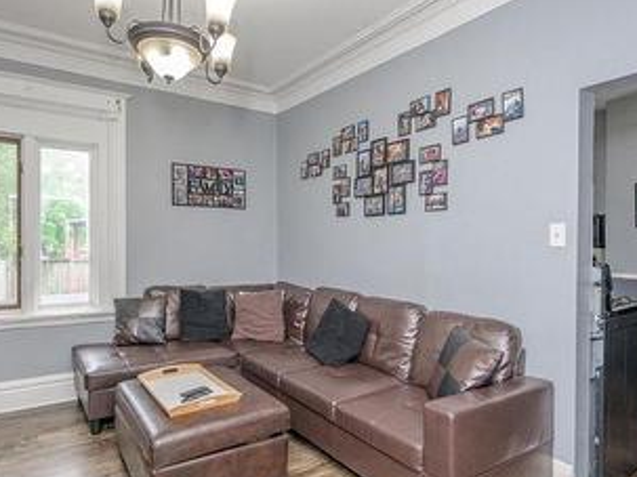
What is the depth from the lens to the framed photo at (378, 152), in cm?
313.2
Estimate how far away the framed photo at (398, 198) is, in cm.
302.0
